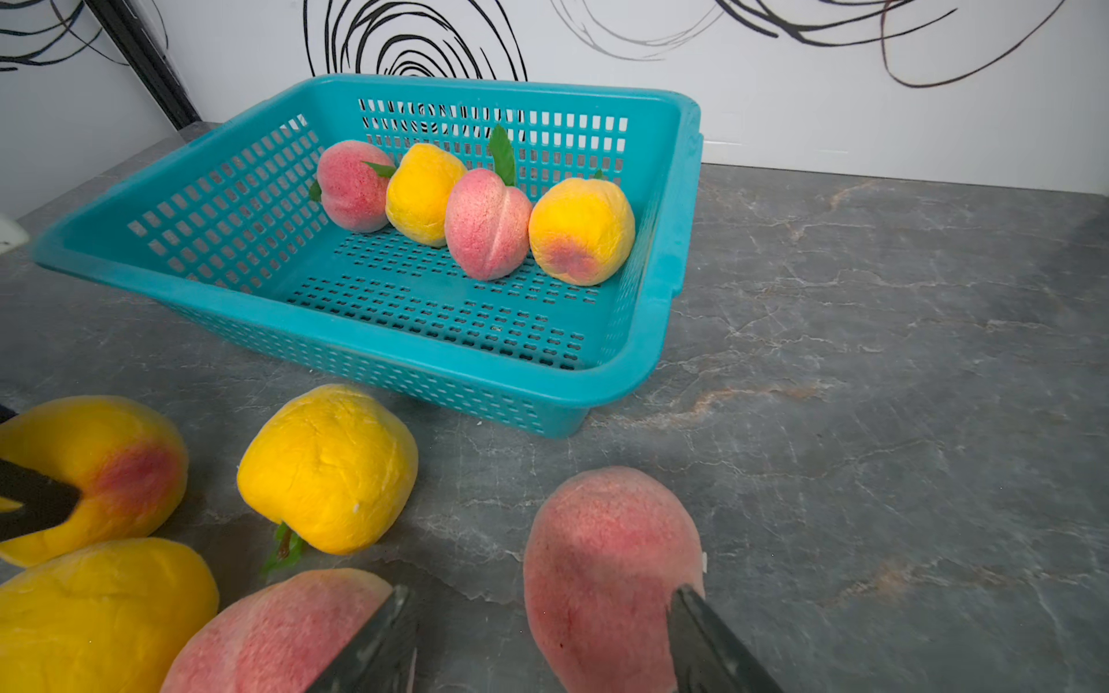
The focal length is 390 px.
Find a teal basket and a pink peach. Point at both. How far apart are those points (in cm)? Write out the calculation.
Teal basket: pixel (209, 234), depth ≈ 29.3 cm
Pink peach: pixel (487, 208), depth ≈ 27.4 cm
Difference in the image plane ≈ 21.3 cm
Depth difference = 29.3 - 27.4 = 1.9 cm
Straight-line distance = √(difference in the image plane² + depth difference²) = √(21.3² + 1.9²) = 21.4 cm
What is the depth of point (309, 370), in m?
0.29
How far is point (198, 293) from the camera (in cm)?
18.1
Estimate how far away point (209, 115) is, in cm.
63.6
